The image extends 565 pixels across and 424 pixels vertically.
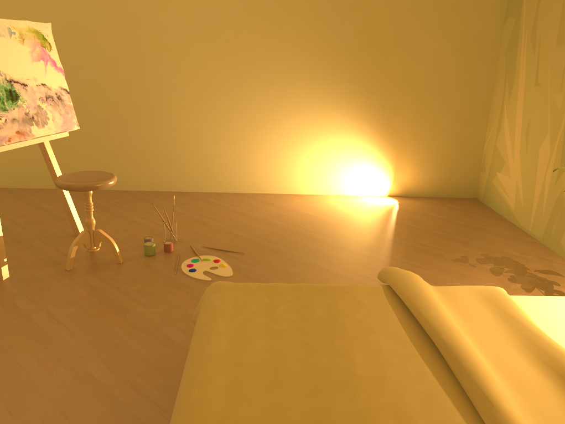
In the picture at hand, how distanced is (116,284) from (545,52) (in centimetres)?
348

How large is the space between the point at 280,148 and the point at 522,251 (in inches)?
88.5

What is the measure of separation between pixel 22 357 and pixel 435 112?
387cm

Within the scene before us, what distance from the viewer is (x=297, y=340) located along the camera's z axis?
1578mm

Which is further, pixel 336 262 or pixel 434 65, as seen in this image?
pixel 434 65

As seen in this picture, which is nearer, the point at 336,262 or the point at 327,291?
the point at 327,291

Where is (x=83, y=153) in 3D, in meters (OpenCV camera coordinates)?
(-1.85, -0.55, 4.58)

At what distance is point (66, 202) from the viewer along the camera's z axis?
3413 mm

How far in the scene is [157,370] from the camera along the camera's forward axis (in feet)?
6.84

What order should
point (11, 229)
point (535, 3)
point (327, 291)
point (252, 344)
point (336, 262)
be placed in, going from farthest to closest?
point (535, 3)
point (11, 229)
point (336, 262)
point (327, 291)
point (252, 344)

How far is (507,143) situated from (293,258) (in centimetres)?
231

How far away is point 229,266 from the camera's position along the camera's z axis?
3.10m

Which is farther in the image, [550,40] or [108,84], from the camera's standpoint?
[108,84]

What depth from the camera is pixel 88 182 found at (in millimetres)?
2902

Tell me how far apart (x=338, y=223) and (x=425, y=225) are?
71 centimetres

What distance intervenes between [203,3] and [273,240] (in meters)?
2.19

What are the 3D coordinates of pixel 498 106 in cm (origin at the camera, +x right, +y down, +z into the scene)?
(195, -96, 444)

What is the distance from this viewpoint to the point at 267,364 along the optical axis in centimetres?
145

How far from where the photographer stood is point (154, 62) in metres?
4.36

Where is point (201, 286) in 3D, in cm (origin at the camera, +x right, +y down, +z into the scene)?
(-47, 43, 284)

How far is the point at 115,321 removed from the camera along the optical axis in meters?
2.45

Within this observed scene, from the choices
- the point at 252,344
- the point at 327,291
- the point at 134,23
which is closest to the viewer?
the point at 252,344

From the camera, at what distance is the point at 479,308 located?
1820 millimetres
